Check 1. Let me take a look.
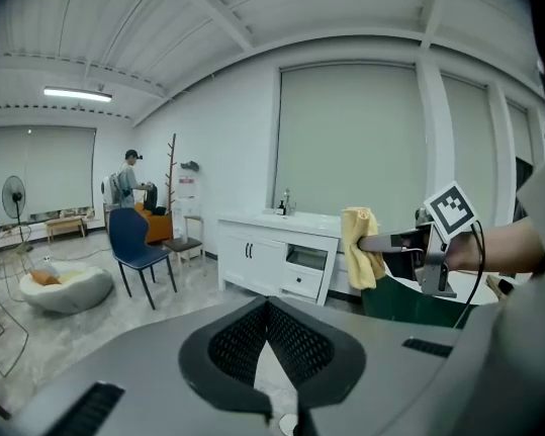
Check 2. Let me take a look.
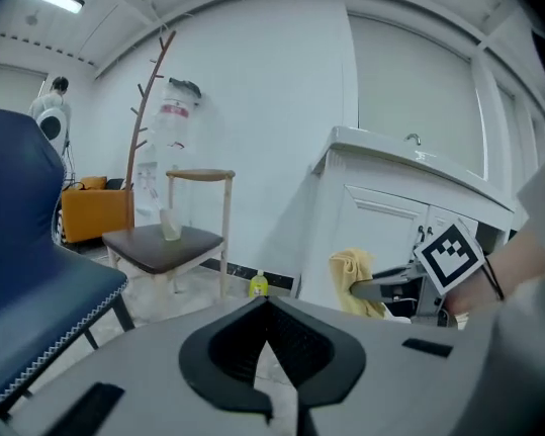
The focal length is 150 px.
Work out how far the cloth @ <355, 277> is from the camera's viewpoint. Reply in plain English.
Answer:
Somewhere near 0.23 meters.
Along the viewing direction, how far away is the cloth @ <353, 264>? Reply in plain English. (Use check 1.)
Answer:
Its depth is about 0.26 meters.
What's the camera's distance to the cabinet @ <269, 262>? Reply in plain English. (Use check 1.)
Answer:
Close to 1.14 meters.
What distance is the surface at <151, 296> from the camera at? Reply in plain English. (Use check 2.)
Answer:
Estimated at 0.65 meters.
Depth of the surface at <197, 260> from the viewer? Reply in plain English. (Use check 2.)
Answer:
Looks like 0.42 meters.
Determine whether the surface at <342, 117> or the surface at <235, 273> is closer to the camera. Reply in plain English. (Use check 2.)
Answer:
The surface at <342, 117> is closer to the camera.
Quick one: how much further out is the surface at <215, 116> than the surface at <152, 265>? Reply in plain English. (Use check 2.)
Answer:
The surface at <215, 116> is farther by 0.63 meters.
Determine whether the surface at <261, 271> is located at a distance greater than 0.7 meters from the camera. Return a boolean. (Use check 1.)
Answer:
True
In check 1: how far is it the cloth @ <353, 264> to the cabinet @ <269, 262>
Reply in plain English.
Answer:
About 0.94 meters apart.
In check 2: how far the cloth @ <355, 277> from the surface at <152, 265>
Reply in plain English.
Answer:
~0.43 meters
